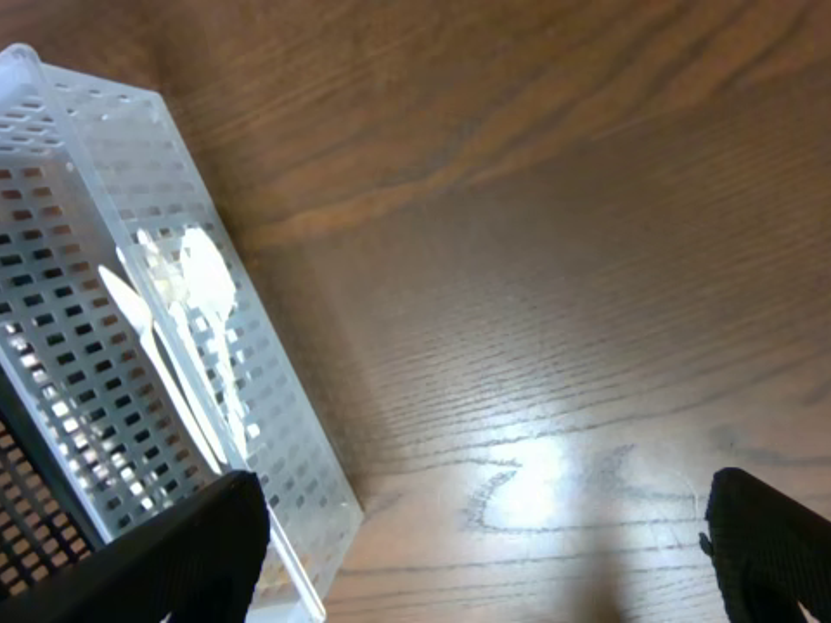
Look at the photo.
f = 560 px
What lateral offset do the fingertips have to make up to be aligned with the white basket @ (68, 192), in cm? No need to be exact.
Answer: left by 28 cm
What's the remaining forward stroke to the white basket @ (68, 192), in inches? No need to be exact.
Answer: approximately 12 in
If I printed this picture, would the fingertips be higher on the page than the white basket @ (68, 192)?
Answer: no
